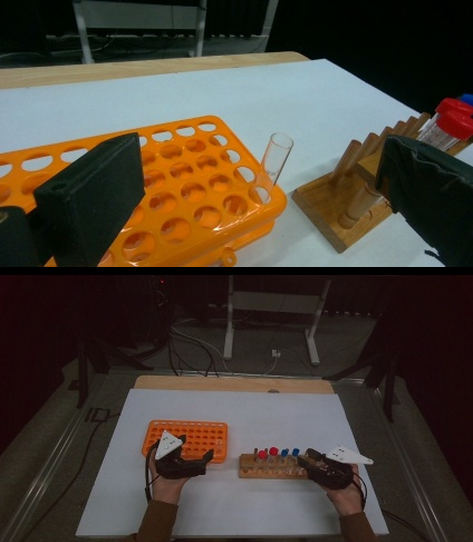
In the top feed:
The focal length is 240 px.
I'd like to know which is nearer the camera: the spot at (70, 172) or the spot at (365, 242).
The spot at (70, 172) sits closer.
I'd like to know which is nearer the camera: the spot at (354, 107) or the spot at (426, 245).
The spot at (426, 245) sits closer.
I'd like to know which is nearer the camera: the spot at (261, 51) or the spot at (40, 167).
The spot at (40, 167) sits closer.
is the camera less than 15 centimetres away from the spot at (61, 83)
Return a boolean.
false
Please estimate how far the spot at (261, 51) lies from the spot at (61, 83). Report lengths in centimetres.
My estimate is 222.5 centimetres.
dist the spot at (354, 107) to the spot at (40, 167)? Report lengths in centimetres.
Roughly 46.1 centimetres.
